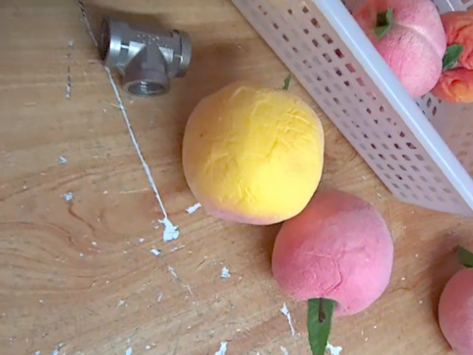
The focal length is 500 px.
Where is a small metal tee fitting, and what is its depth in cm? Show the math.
Position in the image: (144, 52)
Edges: (98, 51), (187, 68)
Size in the image = sqrt((187 - 98)**2 + (68 - 51)**2) = 91 px
True size ~ 4.8 cm
Distance = focal length * true size / size in the image = 500 * 4.8 / 91 = 26.4 cm
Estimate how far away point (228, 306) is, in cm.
31.3
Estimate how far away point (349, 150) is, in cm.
39.0
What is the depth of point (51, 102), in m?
0.263
